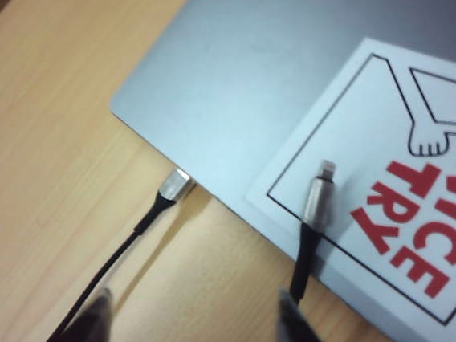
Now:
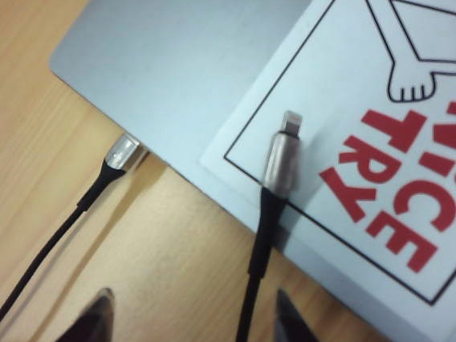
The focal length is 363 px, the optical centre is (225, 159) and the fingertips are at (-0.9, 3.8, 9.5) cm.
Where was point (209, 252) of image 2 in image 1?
[250, 275]
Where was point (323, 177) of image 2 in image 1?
[354, 216]
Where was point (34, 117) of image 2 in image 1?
[91, 149]
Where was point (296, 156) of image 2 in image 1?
[331, 197]
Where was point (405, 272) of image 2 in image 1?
[423, 297]
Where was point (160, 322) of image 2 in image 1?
[205, 335]
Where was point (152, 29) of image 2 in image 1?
[202, 81]
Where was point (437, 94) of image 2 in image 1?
[450, 150]
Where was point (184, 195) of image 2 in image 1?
[227, 223]
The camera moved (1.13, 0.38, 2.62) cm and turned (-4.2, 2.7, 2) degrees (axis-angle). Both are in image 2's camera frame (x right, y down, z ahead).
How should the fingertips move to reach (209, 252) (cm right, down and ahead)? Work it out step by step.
In image 1: (250, 275)
Lens distortion: small
Corrected for the turn = (250, 275) rotated by (4.2, -2.7, -2) degrees = (236, 245)
Parallax in x = 236 − 209 = 27 px
Pixels from centre = 236 − 225 = 11 px
Depth = (focal length × move right − pixels from centre × move ahead) ÷ parallax = (363 × 1.13 − 11 × 2.62) ÷ 27 = (410.19 − 28.82) ÷ 27 = 381.37 ÷ 27 = 14.1 cm
Right of the camera = (x − centre x) × depth ÷ focal length = (209 − 225) × 14.1 ÷ 363 = -0.6 cm
Down from the camera = (y − centre y) × depth ÷ focal length = (252 − 159) × 14.1 ÷ 363 = 3.6 cm
From the fingertips = (right, down, depth) − fingertips = (-0.6, 3.6, 14.1) − (-0.9, 3.8, 9.5) = (0.3, -0.2, 4.6) cm
Would closing now pinch that exact spot? no
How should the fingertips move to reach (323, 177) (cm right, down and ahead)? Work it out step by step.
In image 1: (354, 216)
Lens distortion: small, but the point shifts too little to triangulate reliably
Depth ≈ 11.2 cm
Right of the camera = (x − centre x) × depth ÷ focal length = (323 − 225) × 11.2 ÷ 363 = 3.0 cm
Down from the camera = (y − centre y) × depth ÷ focal length = (177 − 159) × 11.2 ÷ 363 = 0.6 cm
From the fingertips = (right, down, depth) − fingertips = (3.0, 0.6, 11.2) − (-0.9, 3.8, 9.5) = (3.9, -3.2, 1.7) cm
Would closing now pinch that exact spot? no
